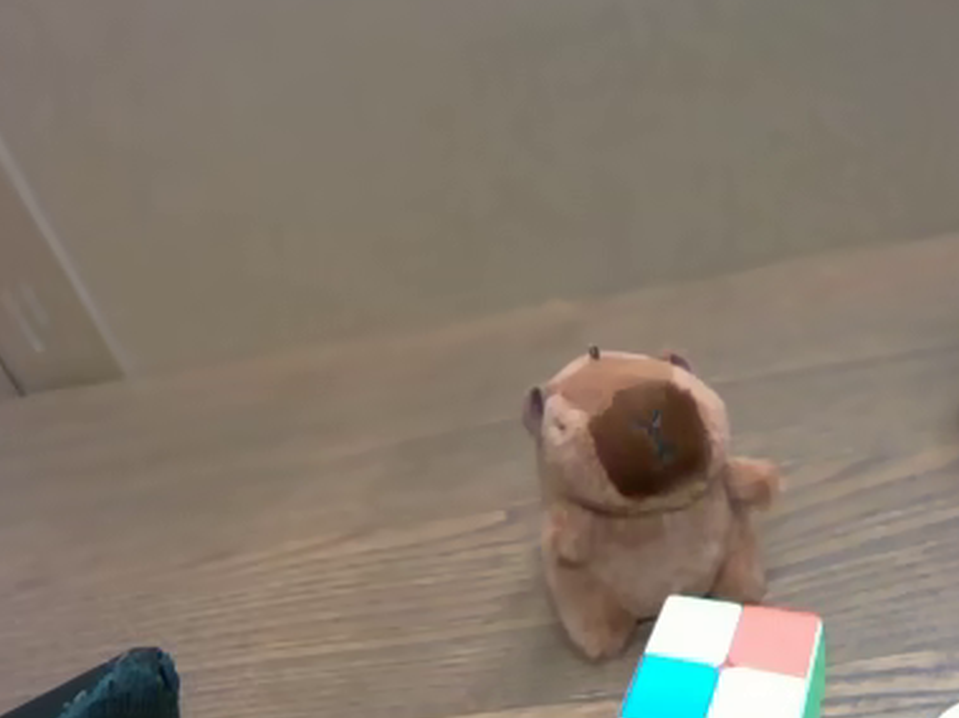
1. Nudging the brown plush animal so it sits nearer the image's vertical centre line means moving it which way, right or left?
left
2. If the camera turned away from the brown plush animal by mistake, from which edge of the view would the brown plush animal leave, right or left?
right
